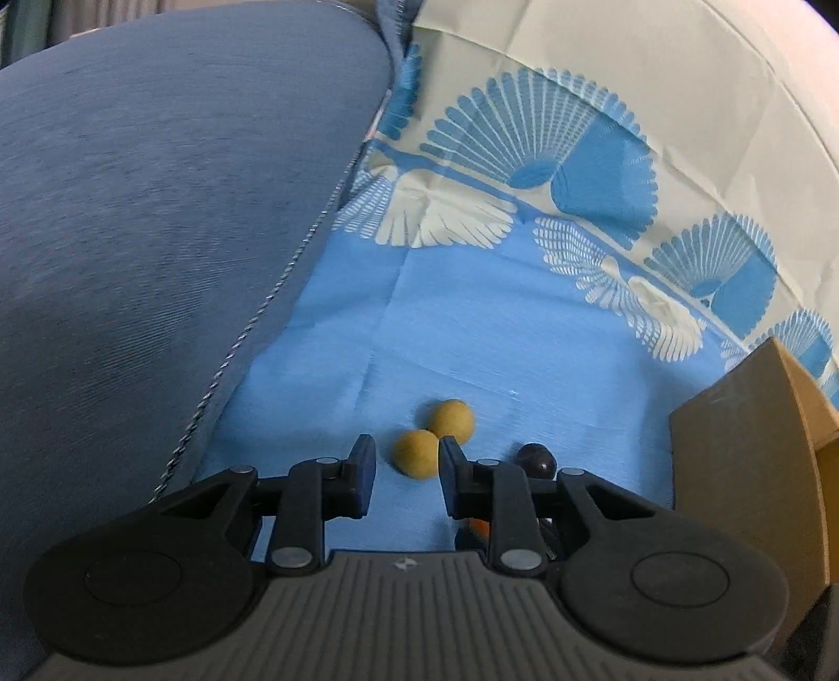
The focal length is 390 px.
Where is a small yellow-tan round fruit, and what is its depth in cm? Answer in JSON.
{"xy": [415, 450], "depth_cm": 19.9}
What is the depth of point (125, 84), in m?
0.081
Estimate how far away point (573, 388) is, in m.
0.288
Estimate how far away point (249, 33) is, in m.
0.143
